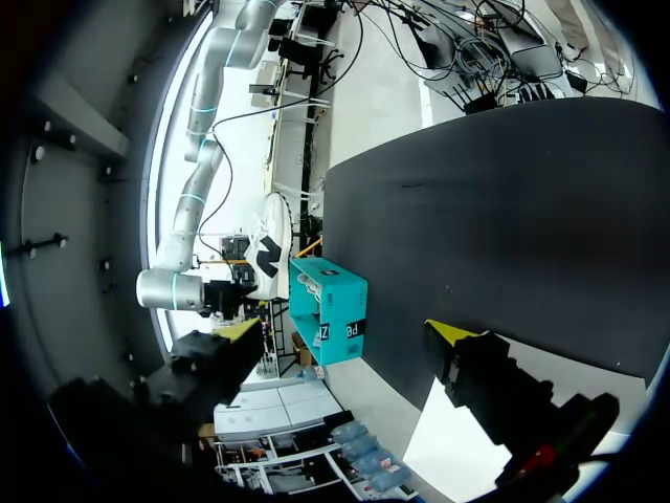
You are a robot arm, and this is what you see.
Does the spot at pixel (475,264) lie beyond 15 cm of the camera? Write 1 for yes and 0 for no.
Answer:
1
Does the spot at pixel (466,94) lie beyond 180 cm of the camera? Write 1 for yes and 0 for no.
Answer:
0
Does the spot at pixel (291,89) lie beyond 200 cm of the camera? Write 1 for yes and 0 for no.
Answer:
1
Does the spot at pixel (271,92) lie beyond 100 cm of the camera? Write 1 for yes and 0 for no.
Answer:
1
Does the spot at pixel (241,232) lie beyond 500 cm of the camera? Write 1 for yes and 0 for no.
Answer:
0
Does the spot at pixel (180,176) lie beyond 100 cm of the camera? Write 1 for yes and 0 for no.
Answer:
1
